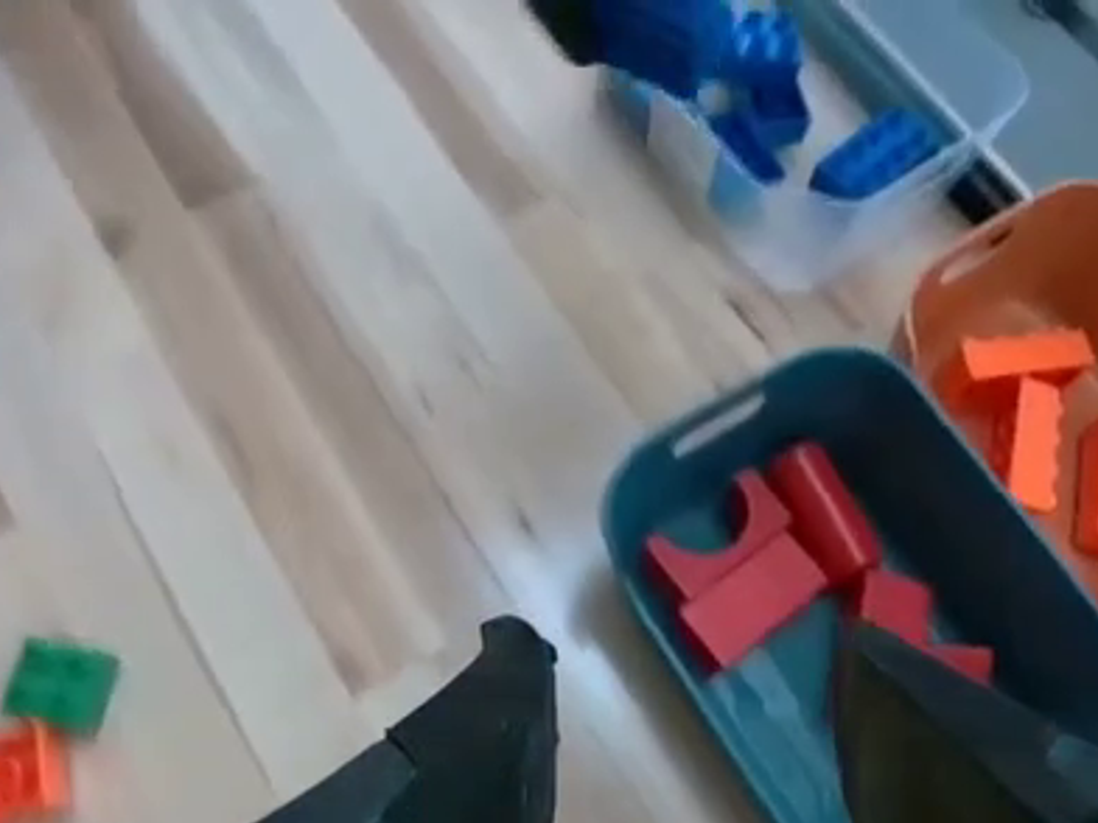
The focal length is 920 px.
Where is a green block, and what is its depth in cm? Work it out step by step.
Location: (65, 673)
Edges: (48, 724), (74, 644)
Span in pixels = √((74 - 48)² + (724 - 644)²) = 84 px
True span ≈ 3.2 cm
Depth = focal length × true span / span in pixels = 920 × 3.2 / 84 = 35.0 cm
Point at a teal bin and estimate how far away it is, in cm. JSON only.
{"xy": [838, 396], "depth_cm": 38.8}
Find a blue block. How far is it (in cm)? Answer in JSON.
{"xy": [894, 141], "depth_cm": 48.1}
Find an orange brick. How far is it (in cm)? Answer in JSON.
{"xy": [1023, 438], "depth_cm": 41.2}
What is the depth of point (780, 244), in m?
0.453
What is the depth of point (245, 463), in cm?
41.3
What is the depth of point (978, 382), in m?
0.421
